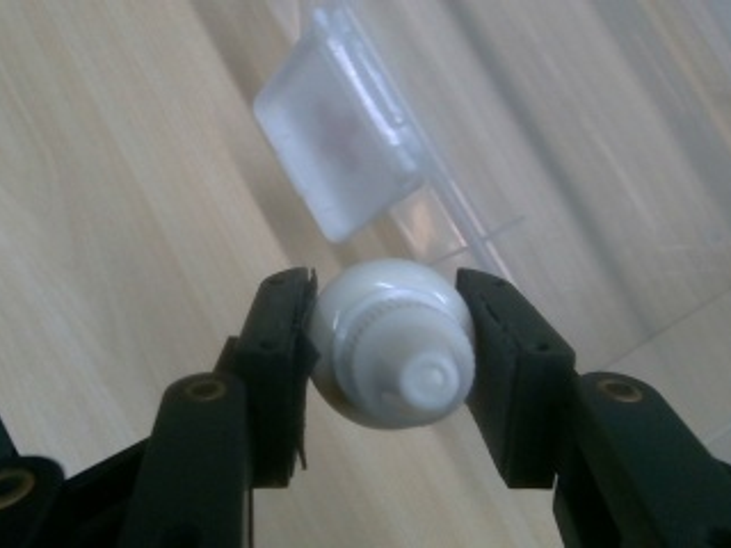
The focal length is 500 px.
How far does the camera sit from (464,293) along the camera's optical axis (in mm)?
105

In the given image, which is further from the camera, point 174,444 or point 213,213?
point 213,213

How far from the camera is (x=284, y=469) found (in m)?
0.076

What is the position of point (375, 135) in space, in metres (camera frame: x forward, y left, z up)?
(0.161, -0.003, 0.045)

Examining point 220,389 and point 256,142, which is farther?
point 256,142

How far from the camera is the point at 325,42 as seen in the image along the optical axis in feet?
0.527

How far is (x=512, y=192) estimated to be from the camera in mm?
267

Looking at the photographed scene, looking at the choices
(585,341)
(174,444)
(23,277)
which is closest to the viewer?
(174,444)

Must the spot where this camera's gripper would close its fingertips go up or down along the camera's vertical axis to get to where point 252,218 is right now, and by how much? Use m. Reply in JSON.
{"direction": "up", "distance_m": 0.035}

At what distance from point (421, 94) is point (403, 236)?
0.251 feet

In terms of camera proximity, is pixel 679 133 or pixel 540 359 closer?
pixel 540 359

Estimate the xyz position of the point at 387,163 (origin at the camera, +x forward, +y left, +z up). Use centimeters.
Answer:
(16.3, -0.7, 3.6)

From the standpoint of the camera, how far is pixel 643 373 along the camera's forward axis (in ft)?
0.880

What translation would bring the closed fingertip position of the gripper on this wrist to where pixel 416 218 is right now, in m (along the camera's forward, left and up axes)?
(0.146, -0.024, 0.035)

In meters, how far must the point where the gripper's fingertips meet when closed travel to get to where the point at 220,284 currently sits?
0.150

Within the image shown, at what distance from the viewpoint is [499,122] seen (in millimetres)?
269

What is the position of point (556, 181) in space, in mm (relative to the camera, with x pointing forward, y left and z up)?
(270, -101, 49)

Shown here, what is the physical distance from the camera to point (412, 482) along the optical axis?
248 millimetres

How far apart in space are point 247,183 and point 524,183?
0.145m

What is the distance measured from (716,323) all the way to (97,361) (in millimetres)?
320

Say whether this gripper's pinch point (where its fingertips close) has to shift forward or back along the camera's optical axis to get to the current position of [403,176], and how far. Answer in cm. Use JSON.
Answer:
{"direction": "forward", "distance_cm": 5.0}

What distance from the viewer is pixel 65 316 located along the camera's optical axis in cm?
23.3

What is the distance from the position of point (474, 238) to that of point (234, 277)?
0.124 meters

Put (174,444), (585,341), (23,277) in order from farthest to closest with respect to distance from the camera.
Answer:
(585,341), (23,277), (174,444)

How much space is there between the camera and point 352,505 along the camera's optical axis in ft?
0.800

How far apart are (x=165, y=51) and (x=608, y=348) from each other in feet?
0.909

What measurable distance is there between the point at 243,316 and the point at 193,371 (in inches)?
1.42
